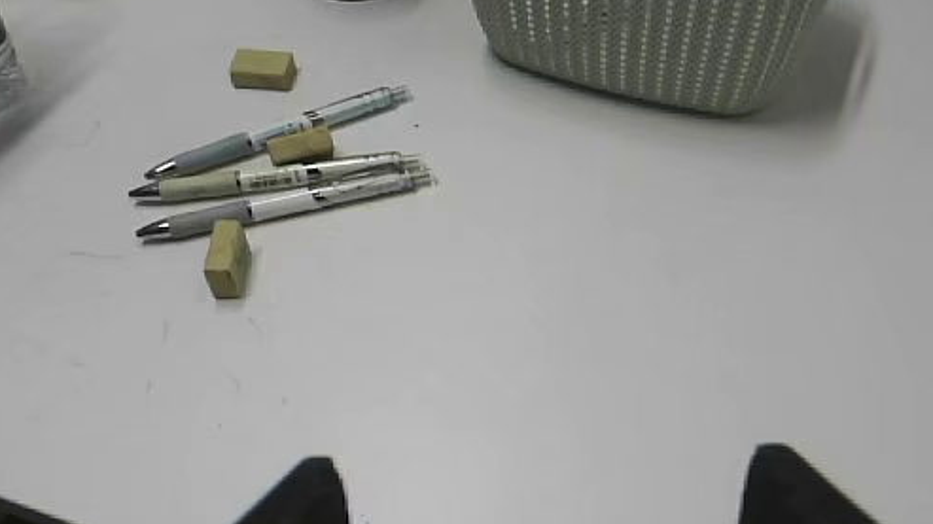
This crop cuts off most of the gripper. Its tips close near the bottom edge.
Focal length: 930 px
1. What would it take, sideways and vertically, for the arm to point at the basket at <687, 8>?
7.5 cm right / 2.6 cm up
2. Which way is the tan eraser block at <228, 260> from the gripper, left or right?
left
3. What lateral offset separates the grey pen at <237, 146> from the gripper's fingertips?
15.7 cm left
4. remaining TCP advance to the tan eraser block at <228, 260>?
~29.9 cm
5. How far must you still advance to be level with the grey pen at <237, 146>?
~38.8 cm
6. In the approach direction, what's the distance between the fingertips and the basket?
~38.3 cm
